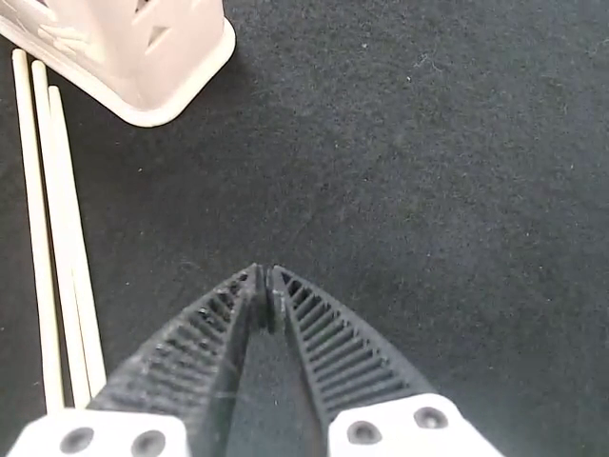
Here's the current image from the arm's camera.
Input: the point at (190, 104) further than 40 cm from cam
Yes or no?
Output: no
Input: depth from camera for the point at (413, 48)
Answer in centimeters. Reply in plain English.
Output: Depth: 21.8 cm.
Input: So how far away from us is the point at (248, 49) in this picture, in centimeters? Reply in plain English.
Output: Approximately 21.5 cm.
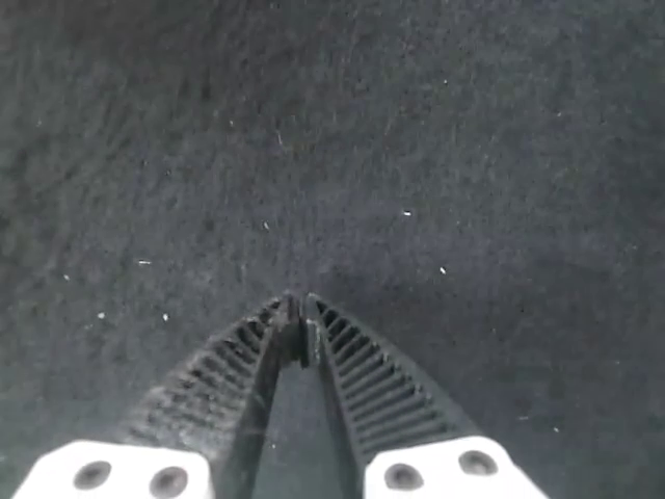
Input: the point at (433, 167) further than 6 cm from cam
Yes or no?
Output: yes
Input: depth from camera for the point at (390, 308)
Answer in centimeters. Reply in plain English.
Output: Depth: 15.6 cm.
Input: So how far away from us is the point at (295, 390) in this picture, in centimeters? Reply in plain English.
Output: Approximately 14.4 cm.
